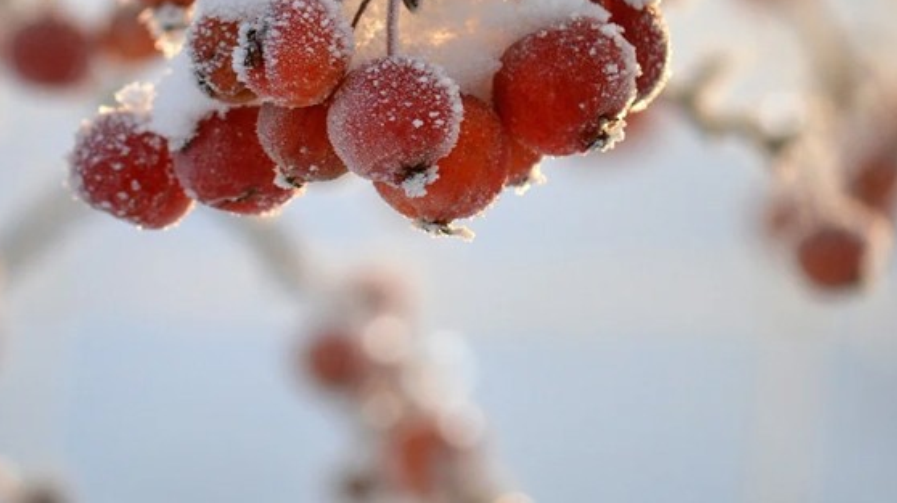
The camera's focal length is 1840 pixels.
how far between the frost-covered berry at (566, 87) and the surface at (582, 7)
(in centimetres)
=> 0.8 centimetres.
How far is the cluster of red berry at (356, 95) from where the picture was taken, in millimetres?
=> 137 millimetres.
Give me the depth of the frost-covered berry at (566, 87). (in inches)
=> 5.4 inches.
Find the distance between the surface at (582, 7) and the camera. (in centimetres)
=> 14.3 centimetres.
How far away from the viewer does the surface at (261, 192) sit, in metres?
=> 0.150 metres.
